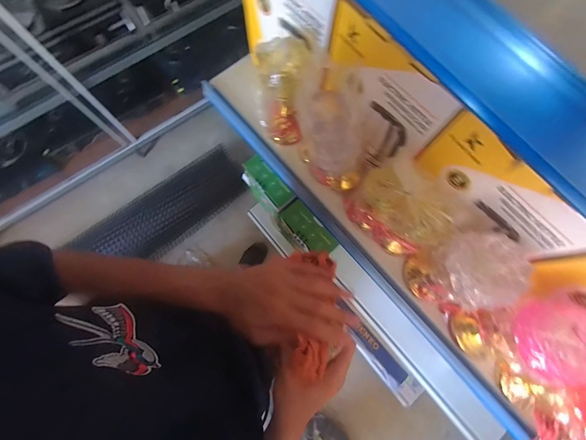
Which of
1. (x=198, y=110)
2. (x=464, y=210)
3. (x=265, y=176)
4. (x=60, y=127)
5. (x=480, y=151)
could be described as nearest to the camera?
(x=480, y=151)

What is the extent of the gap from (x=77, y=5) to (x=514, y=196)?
1.484 m

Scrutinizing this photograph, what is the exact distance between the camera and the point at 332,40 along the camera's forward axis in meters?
0.389

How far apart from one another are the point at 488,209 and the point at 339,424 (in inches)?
55.44

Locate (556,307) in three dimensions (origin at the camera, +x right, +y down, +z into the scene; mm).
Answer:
(311, 102, 330)

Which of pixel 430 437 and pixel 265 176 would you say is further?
pixel 430 437

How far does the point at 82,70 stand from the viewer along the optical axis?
3.621ft

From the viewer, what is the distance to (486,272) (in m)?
0.342

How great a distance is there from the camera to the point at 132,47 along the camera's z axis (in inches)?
45.91

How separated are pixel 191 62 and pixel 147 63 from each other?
207 mm

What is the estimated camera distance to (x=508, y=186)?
0.321 metres

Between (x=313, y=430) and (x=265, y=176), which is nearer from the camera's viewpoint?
(x=265, y=176)

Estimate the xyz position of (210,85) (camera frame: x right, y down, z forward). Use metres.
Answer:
(-0.170, -0.278, 0.578)

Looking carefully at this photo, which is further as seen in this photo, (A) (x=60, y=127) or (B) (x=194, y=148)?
(B) (x=194, y=148)

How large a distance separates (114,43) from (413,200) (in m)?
1.323

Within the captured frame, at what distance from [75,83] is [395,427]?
2032 mm

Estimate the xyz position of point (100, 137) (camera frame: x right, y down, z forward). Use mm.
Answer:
(-973, -416, 1418)

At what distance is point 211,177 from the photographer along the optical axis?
136.6 centimetres

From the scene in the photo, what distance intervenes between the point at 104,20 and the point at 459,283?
142.8 centimetres

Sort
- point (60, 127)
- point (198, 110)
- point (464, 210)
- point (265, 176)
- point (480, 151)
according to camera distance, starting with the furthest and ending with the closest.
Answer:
point (198, 110) > point (60, 127) > point (265, 176) > point (464, 210) > point (480, 151)

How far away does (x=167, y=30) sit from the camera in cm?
118.6

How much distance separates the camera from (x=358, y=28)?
34.7 cm

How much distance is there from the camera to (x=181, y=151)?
1.648 meters
